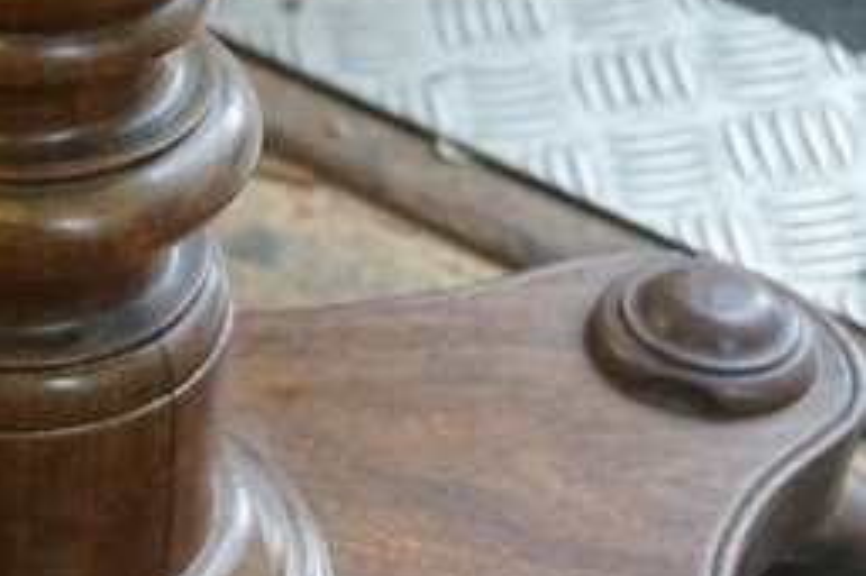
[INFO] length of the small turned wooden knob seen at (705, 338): 8 centimeters
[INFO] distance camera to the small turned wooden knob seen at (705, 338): 135 centimeters
